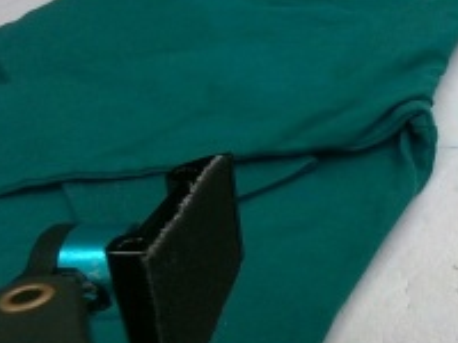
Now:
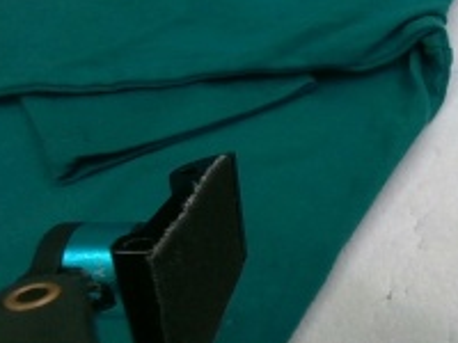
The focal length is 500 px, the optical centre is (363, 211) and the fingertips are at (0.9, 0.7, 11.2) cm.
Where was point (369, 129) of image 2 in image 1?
[364, 201]
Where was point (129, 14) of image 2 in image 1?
[156, 108]
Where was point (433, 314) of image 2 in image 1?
out of view
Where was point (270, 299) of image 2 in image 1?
out of view
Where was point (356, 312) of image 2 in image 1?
out of view
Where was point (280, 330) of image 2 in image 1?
out of view
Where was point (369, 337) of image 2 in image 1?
out of view
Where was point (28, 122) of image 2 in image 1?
[68, 206]
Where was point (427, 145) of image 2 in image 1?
[415, 214]
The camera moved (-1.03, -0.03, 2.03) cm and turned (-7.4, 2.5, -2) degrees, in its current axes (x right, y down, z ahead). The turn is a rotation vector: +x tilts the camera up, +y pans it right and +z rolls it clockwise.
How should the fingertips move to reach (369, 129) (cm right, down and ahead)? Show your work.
Same point in image 1: (364, 201)
Lens distortion: small
With the camera's turn undone = (364, 201) rotated by (7.4, -2.5, 2) degrees = (344, 135)
Parallax in x = 344 - 369 = -25 px
Pixels from centre = 344 - 363 = -19 px
Depth = (focal length * move right - pixels from centre * move ahead) / parallax = (500 * (-1.03) - (-19) * 2.03) / (-25) = (-515 - (-38.57)) / (-25) = -476.43 / (-25) = 19.1 cm
Right of the camera = (x - centre x) * depth / focal length = (369 - 363) * 19.1 / 500 = 0.2 cm
Down from the camera = (y - centre y) * depth / focal length = (129 - 211) * 19.1 / 500 = -3.1 cm
Offset = (right, down, depth) - fingertips = (0.2, -3.1, 19.1) - (0.9, 0.7, 11.2) = (-0.7, -3.8, 7.9) cm
Between the fingers? no
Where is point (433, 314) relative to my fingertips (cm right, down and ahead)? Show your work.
Same point in image 1: out of view, so can't triangulate
Depth by eye ≈ 14.5 cm
Right of the camera = (x - centre x) * depth / focal length = (433 - 363) * 14.5 / 500 = 2.0 cm
Down from the camera = (y - centre y) * depth / focal length = (314 - 211) * 14.5 / 500 = 3.0 cm
Offset = (right, down, depth) - fingertips = (2.0, 3.0, 14.5) - (0.9, 0.7, 11.2) = (1.1, 2.3, 3.3) cm
Between the fingers? no
